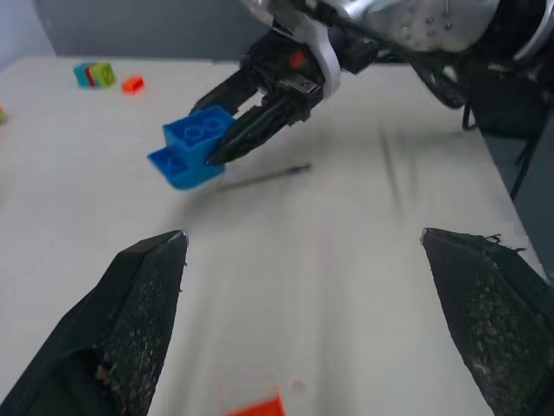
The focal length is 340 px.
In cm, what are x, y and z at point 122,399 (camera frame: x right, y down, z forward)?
(-2.8, 3.5, 6.2)

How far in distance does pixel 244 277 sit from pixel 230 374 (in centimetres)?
7.0

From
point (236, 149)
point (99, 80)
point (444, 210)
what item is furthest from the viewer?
point (99, 80)

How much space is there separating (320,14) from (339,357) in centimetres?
20.8

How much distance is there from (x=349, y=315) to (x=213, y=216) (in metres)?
0.143

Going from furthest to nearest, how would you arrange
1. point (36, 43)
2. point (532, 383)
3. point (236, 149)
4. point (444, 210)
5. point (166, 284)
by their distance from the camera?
point (36, 43) > point (444, 210) > point (236, 149) > point (166, 284) > point (532, 383)

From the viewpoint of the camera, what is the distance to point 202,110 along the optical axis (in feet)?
0.831

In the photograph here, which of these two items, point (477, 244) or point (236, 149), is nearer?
point (477, 244)

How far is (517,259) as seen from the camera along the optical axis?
72mm

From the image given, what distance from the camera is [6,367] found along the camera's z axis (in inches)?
8.39

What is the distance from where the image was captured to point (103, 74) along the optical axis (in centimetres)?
52.3

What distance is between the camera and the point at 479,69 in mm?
283

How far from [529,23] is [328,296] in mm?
248

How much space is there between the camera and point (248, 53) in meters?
0.260

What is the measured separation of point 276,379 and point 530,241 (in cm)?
22.5

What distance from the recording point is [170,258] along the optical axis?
0.089m

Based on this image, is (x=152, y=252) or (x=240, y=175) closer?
(x=152, y=252)

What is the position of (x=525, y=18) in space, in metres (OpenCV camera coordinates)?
(0.182, -0.139, 0.249)

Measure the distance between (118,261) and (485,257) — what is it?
81 mm

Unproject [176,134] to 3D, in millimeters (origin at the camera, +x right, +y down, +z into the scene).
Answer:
(-69, -51, 236)

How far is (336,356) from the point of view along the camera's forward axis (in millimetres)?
208

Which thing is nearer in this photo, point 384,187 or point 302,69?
point 302,69

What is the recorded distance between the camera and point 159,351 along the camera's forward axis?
0.079 m
